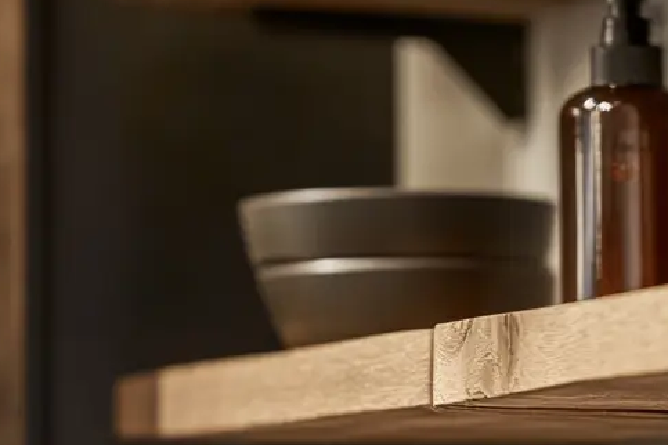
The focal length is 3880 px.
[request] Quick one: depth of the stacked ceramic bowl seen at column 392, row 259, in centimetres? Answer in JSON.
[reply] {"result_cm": 214}
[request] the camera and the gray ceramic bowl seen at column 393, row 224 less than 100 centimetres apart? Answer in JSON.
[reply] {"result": false}
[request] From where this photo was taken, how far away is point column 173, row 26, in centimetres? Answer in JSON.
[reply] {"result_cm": 248}
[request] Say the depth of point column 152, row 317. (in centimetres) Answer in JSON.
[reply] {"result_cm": 246}
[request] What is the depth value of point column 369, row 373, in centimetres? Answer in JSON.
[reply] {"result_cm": 203}
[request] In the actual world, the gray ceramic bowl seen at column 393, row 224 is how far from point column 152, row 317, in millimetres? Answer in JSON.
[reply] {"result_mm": 368}
